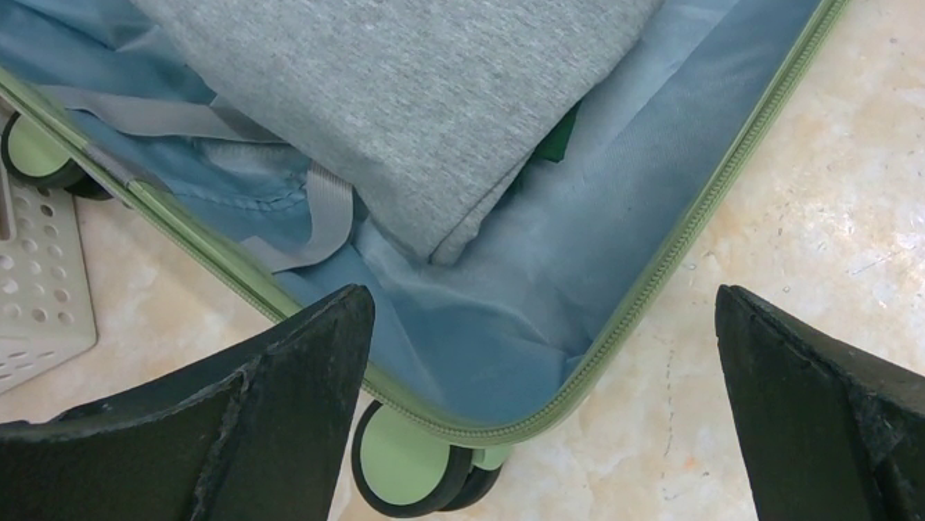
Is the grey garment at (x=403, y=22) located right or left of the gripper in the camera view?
left

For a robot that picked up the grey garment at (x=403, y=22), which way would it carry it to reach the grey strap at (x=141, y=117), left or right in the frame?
left

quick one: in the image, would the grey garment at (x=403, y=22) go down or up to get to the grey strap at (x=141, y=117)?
down

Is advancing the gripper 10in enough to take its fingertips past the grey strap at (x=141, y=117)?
Yes

